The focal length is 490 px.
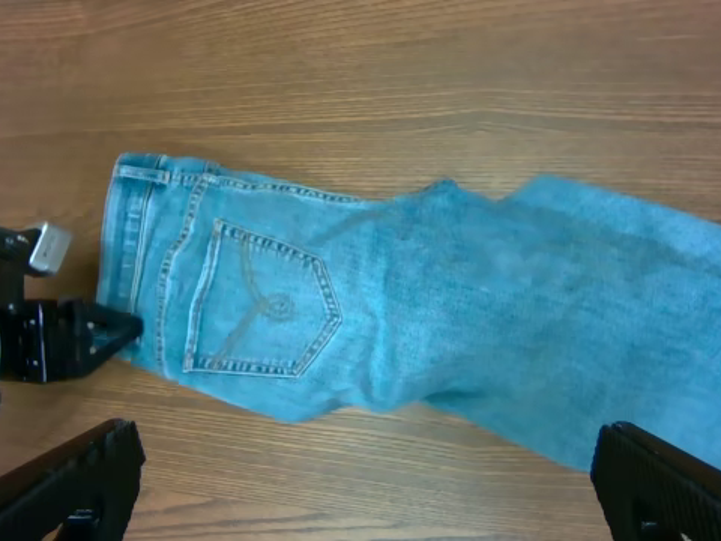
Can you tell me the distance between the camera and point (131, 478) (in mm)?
92

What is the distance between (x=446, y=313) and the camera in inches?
16.57

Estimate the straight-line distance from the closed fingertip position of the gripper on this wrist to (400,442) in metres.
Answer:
0.372

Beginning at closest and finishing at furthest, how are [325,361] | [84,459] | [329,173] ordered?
1. [84,459]
2. [325,361]
3. [329,173]

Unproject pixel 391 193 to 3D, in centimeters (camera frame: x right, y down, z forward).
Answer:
(3.0, -7.5, 47.6)

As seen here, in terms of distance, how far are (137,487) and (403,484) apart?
1.257 feet

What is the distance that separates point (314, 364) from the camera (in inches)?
17.07

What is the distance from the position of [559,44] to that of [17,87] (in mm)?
612

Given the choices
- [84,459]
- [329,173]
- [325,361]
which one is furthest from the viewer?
[329,173]

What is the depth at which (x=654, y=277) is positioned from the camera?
395 mm

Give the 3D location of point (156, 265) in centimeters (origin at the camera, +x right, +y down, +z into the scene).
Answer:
(-19.1, -0.5, 45.8)

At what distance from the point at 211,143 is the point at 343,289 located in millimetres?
228

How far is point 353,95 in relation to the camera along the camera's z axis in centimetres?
49.7

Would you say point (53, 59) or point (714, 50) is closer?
point (714, 50)

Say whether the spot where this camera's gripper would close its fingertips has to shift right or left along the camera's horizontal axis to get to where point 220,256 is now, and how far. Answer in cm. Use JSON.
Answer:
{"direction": "left", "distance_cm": 12.9}

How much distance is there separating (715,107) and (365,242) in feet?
1.108

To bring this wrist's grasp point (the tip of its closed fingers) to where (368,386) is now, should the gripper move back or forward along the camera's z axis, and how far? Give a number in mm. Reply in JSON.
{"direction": "forward", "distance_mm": 337}

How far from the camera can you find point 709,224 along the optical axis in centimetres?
40.2

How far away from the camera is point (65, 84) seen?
22.34 inches

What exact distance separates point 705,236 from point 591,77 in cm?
17.8

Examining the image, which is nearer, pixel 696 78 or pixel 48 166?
pixel 696 78

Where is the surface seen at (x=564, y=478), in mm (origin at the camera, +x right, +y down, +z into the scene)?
(175, 179, 414)

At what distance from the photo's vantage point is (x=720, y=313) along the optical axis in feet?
1.249

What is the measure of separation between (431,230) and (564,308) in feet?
0.428

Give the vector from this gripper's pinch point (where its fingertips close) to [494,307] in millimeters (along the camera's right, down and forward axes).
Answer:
(114, -3, 321)

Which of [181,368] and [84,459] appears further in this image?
[181,368]

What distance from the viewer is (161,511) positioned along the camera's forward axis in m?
0.479
